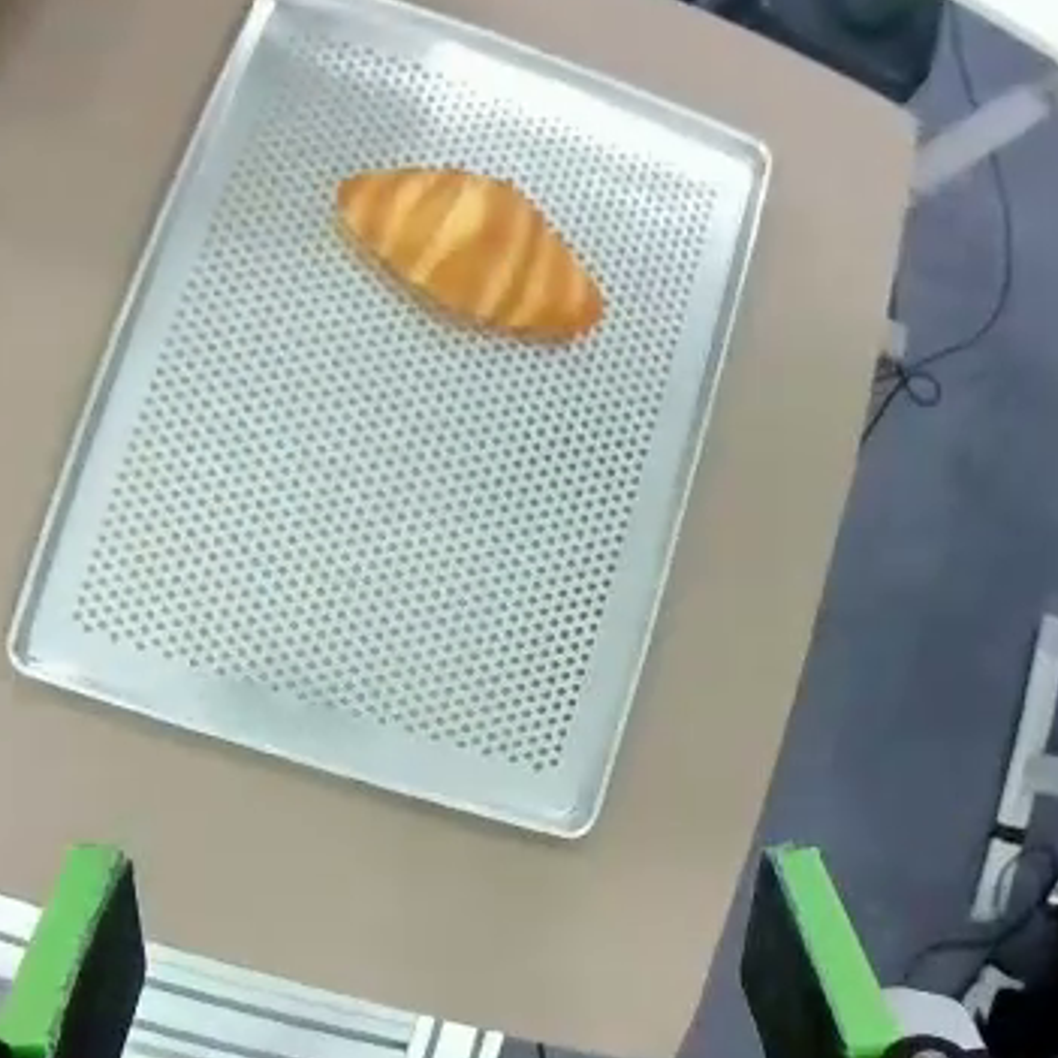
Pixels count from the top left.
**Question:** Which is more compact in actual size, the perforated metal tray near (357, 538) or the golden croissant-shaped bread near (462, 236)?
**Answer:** the golden croissant-shaped bread

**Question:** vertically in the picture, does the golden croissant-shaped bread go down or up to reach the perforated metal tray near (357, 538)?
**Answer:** down

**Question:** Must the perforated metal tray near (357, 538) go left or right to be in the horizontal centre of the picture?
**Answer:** right

